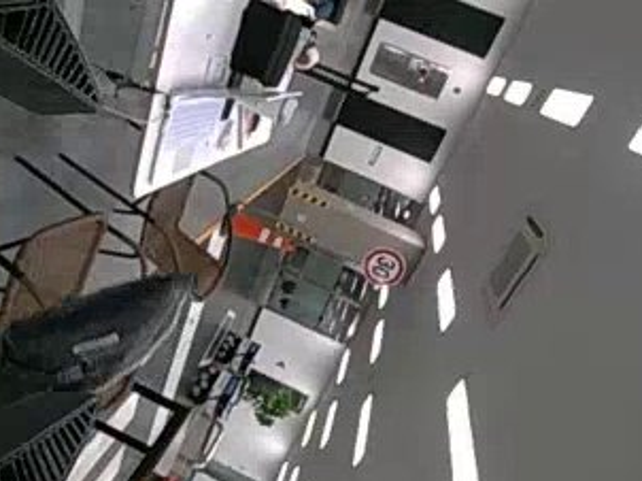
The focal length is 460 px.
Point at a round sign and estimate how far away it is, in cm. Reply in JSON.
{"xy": [385, 260], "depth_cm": 521.0}
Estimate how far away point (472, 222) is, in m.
5.639
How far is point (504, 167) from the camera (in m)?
5.380
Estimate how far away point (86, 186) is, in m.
2.231
